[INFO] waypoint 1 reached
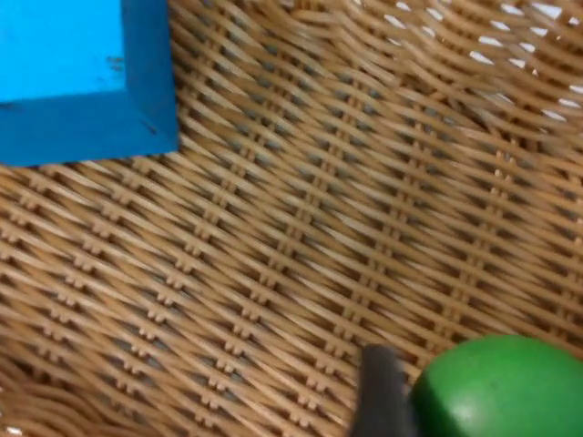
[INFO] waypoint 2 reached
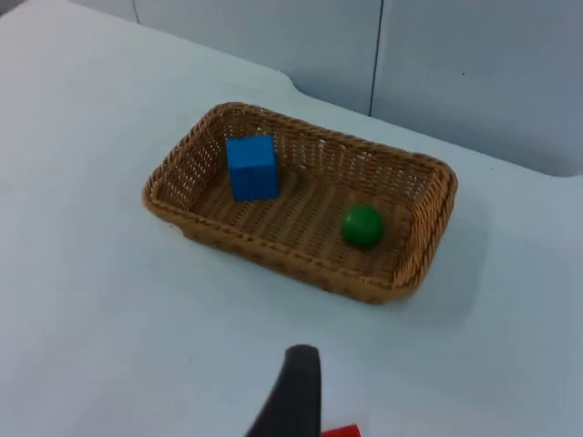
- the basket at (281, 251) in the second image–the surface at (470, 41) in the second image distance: 32 centimeters
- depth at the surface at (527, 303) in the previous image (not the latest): 16 centimeters
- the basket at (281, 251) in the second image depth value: 51 centimeters
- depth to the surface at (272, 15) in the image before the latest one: 17 centimeters
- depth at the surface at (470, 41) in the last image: 61 centimeters
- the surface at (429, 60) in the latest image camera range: 65 centimeters
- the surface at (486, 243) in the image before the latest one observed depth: 17 centimeters
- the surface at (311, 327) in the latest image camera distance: 53 centimeters
